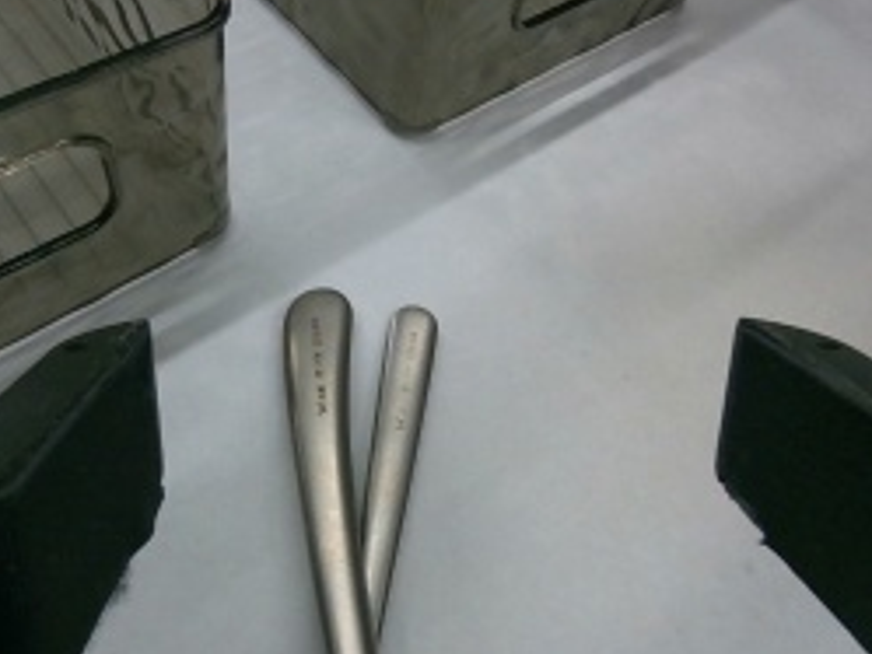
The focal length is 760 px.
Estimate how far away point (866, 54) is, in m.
0.301
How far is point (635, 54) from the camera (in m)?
0.282
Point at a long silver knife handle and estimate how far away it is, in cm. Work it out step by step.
Pixel: (414, 327)
Endpoints: (368, 600), (417, 311)
Span in the image = √((417 - 368)² + (600 - 311)²) = 293 px
Actual span ≈ 7.7 cm
Depth = focal length × actual span / span in the image = 760 × 7.7 / 293 = 20.0 cm
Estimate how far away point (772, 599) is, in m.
0.184
